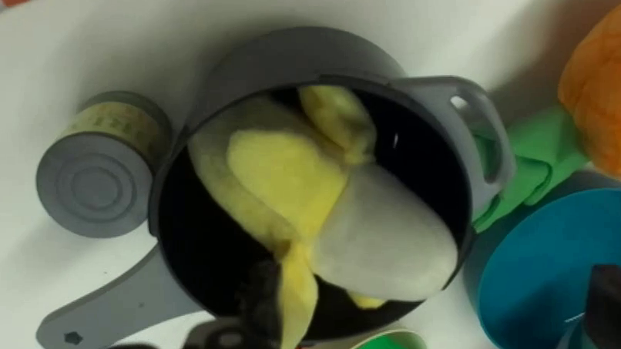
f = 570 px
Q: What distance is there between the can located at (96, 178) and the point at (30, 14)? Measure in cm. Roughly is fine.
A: The actual distance between the can located at (96, 178) and the point at (30, 14) is close to 9 centimetres.
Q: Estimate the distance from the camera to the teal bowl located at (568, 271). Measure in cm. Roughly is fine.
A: The teal bowl located at (568, 271) has a depth from the camera of 33 centimetres.
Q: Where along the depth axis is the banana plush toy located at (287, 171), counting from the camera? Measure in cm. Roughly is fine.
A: The banana plush toy located at (287, 171) lies at roughly 20 centimetres from the camera.
